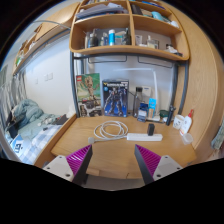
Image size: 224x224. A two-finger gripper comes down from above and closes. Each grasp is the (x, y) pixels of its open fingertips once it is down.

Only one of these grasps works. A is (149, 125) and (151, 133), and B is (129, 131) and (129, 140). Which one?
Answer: A

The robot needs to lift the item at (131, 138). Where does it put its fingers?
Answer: [[146, 130], [154, 130]]

